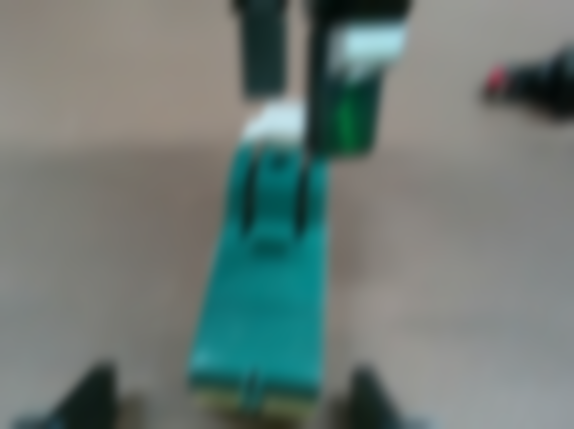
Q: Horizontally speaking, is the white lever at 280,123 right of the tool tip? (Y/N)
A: Y
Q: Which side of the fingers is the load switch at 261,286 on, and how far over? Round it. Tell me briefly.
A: Close to 1cm to the right.
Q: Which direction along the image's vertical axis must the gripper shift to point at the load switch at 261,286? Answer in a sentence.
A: It has to go up to point at the load switch at 261,286.
